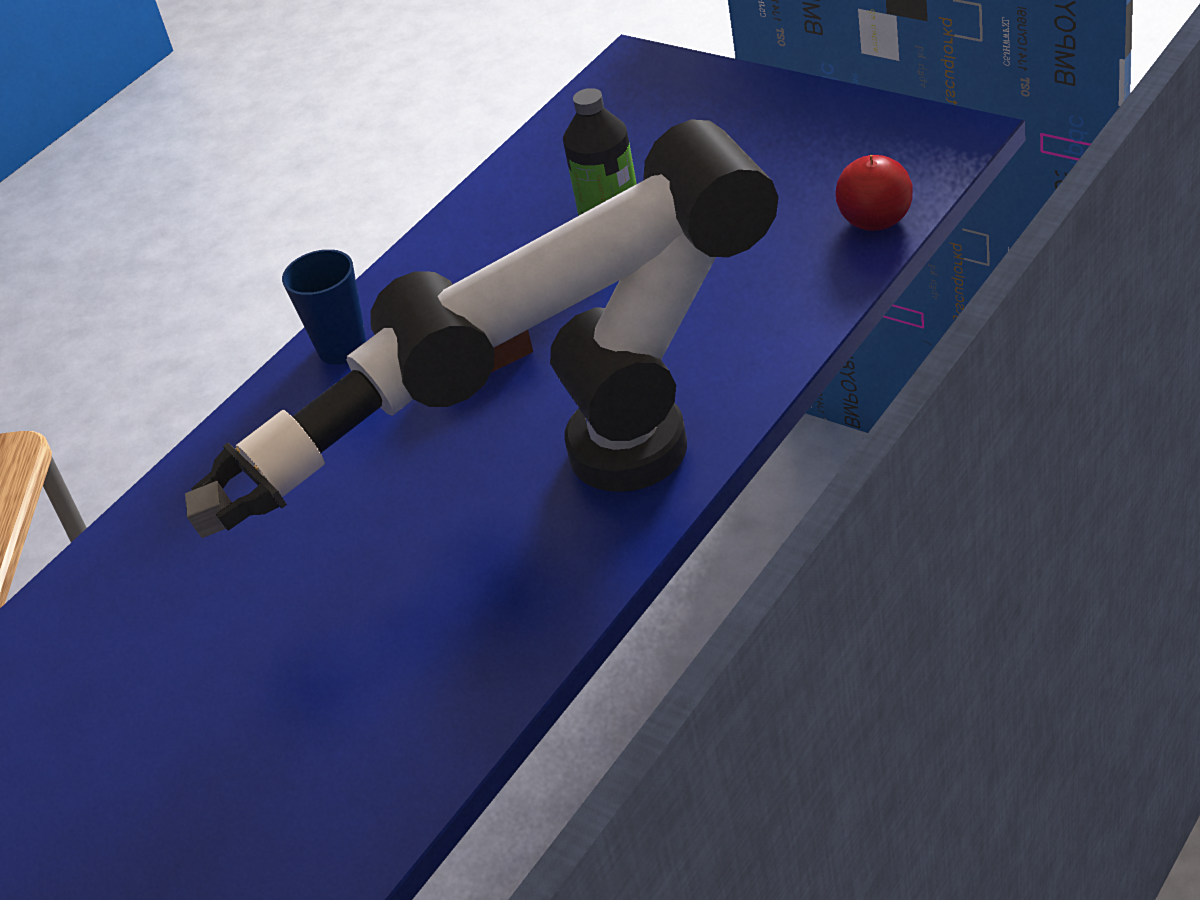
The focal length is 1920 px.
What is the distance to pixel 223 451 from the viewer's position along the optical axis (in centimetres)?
166.9

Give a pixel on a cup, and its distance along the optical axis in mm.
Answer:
(327, 302), 1904 mm

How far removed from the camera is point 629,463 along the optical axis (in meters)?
1.74

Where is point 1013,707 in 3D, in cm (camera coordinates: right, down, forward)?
(34.4, 21.4, 159.7)

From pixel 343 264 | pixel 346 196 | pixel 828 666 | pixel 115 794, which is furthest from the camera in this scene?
pixel 346 196

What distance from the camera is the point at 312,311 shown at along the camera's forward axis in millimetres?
1912

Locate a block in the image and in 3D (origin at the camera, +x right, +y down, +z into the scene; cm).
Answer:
[206, 508], at (-33.2, 4.9, 162.1)

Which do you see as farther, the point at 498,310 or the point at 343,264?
the point at 343,264

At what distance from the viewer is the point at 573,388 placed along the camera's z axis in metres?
1.71

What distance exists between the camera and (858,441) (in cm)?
296.4

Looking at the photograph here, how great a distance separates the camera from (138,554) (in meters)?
1.81

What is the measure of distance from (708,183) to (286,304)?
6.505 ft

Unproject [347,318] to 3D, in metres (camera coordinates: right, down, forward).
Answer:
(-0.254, -0.132, 1.931)

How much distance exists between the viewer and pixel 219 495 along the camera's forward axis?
1.63m

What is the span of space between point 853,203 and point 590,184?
0.906ft

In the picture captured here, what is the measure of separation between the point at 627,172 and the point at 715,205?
42.5 cm

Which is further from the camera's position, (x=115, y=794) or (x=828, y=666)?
(x=115, y=794)

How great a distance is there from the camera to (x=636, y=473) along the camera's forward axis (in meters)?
1.74

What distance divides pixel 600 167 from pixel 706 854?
0.99m
